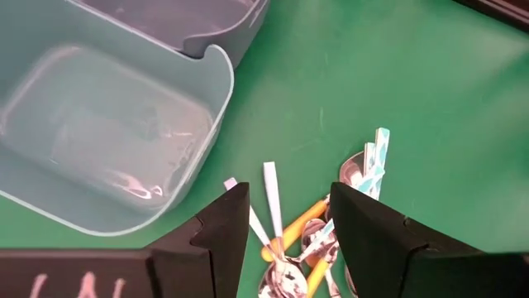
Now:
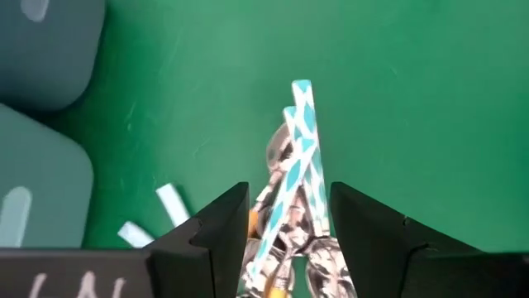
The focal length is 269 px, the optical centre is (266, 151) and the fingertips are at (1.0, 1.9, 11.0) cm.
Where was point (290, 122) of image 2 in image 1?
[369, 152]
